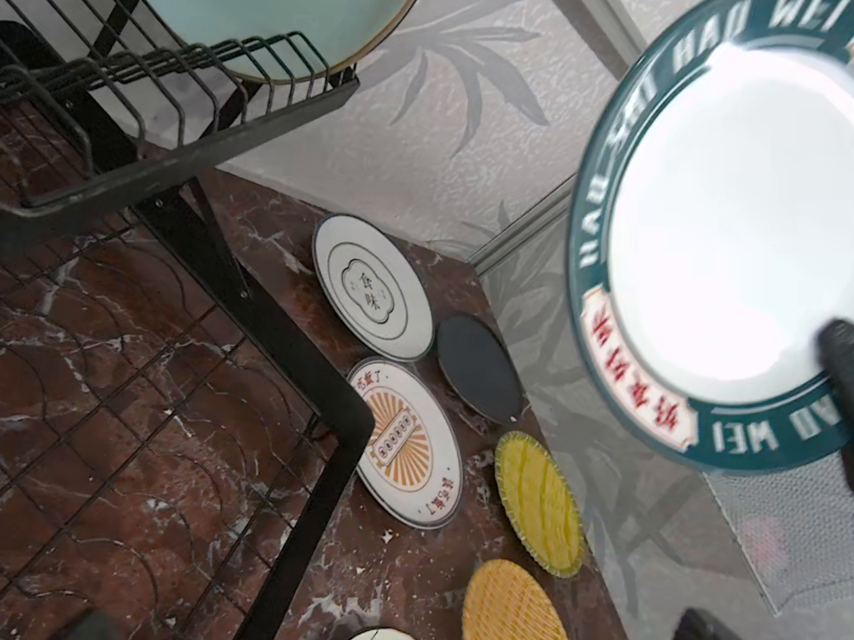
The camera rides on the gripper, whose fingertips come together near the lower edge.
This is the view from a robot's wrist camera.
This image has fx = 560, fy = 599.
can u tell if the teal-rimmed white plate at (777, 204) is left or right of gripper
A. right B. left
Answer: A.
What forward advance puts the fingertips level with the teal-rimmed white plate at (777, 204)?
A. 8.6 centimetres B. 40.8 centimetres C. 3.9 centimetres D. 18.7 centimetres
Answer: D.
